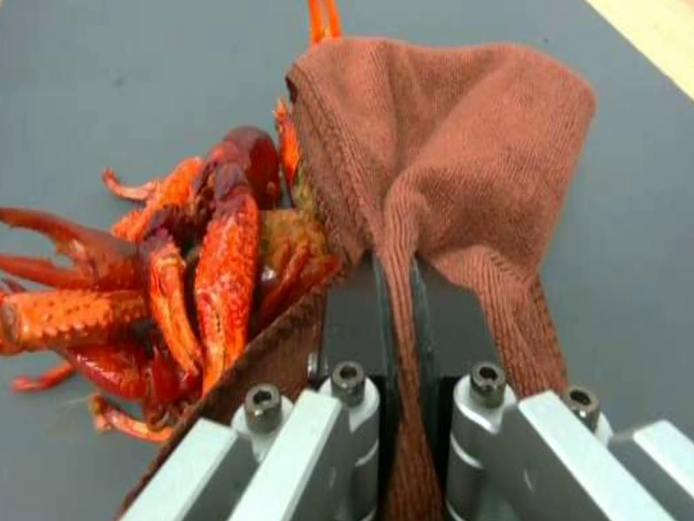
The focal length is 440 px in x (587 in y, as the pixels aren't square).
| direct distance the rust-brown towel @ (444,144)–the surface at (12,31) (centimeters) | 25 |
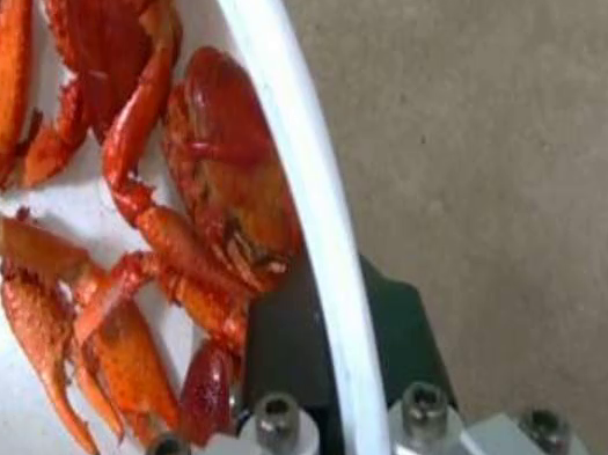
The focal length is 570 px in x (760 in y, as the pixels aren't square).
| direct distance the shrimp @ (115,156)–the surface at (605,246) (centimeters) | 63 |
